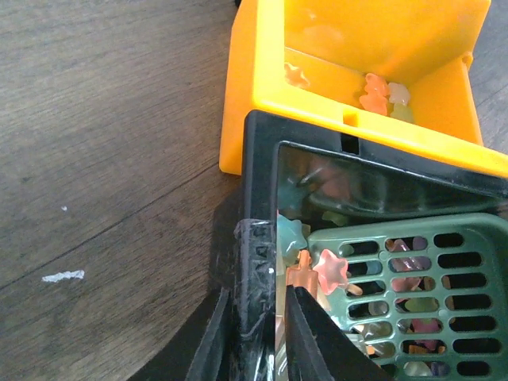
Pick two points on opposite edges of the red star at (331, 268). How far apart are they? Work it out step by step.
Real size ≈ 1.9 cm
Edge pixels: (324, 250), (339, 286)
Apparent size = √((339 - 324)² + (286 - 250)²) = 39 px
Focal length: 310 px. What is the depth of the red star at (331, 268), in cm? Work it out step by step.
Depth = focal length · real size / apparent size = 310 · 1.9 / 39 = 15.1 cm
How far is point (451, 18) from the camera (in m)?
0.18
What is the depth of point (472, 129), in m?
0.19
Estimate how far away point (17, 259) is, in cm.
12.4
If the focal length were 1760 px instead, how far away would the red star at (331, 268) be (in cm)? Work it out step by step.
Depth = focal length · real size / apparent size = 1760 · 1.9 / 39 = 85.7 cm
